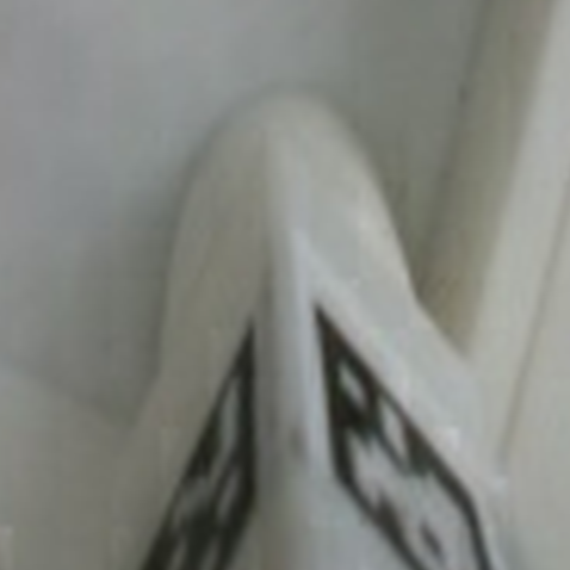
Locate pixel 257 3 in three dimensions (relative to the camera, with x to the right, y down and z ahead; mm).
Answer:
(-4, -22, 137)

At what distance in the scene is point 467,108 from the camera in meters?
0.138

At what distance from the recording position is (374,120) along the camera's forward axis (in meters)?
0.141

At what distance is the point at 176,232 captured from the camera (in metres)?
0.143

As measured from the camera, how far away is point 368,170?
13.5cm

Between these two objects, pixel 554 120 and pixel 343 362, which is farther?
pixel 554 120

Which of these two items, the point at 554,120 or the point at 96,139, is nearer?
the point at 554,120

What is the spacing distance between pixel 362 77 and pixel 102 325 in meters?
0.043

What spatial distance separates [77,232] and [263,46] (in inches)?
1.22

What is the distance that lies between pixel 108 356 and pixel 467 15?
60 millimetres

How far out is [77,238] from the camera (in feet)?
0.469

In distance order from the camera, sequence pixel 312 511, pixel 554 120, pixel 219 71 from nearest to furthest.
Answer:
pixel 312 511 < pixel 554 120 < pixel 219 71

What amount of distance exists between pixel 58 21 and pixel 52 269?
21 mm

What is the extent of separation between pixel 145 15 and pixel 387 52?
3.5 centimetres

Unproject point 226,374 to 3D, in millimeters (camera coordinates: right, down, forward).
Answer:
(-5, 5, 92)

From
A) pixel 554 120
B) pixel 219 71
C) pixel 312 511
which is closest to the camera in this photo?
pixel 312 511

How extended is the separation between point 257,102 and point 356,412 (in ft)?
0.188

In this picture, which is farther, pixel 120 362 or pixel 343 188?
pixel 120 362

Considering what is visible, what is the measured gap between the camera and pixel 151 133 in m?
0.140

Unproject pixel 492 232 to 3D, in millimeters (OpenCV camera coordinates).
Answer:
(25, -4, 119)

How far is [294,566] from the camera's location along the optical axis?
0.226 feet

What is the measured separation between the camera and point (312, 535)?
7.1 centimetres

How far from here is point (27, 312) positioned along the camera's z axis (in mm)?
145
